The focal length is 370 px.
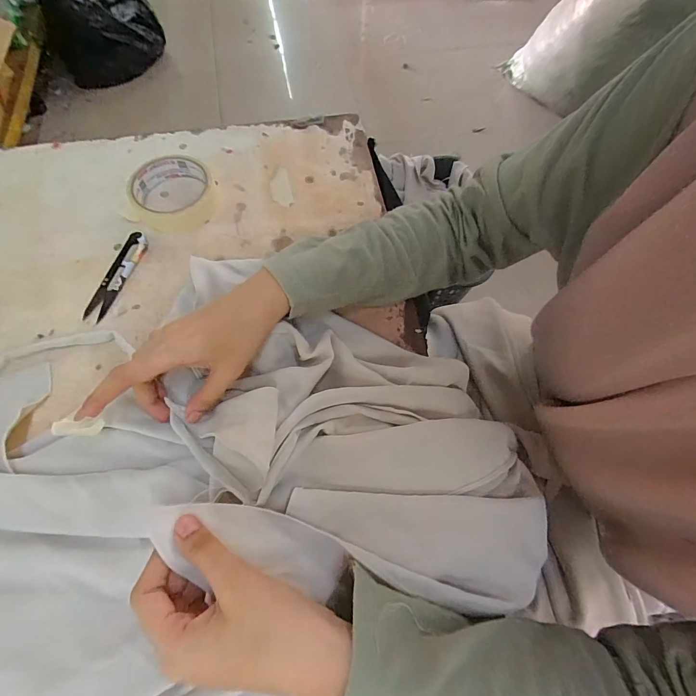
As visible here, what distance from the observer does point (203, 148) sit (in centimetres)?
44.8

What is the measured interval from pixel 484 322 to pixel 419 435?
0.25 m

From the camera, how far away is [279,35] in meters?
1.83

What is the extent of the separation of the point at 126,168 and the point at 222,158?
11.1 cm

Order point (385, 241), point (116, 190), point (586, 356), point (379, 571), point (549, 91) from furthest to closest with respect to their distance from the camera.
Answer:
point (549, 91) > point (116, 190) > point (385, 241) > point (586, 356) > point (379, 571)

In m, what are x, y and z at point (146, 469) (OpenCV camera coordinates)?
(-0.160, 0.096, 0.294)

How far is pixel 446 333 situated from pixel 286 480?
30.6cm

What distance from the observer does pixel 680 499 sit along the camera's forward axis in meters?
0.21

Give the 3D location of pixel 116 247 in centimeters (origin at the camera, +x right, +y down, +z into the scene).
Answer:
(-24.4, -10.6, 39.0)

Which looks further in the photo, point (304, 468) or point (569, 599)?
point (569, 599)

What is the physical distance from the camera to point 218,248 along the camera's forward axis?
0.40 meters

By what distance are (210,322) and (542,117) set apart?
2.00 metres

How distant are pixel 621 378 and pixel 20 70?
2056 mm

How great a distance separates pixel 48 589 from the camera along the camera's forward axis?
0.26 m

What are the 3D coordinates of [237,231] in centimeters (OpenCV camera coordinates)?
(-12.2, -12.9, 40.9)

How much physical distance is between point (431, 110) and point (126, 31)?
4.366 feet

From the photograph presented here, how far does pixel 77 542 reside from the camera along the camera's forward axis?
0.27m

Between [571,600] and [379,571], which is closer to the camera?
[379,571]

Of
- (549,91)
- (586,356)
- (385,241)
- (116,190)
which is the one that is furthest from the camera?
(549,91)

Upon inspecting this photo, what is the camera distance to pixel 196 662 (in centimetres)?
18.2

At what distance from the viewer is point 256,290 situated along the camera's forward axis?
0.988 ft

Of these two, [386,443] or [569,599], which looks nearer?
[386,443]

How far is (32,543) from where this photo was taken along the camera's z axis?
0.27 m
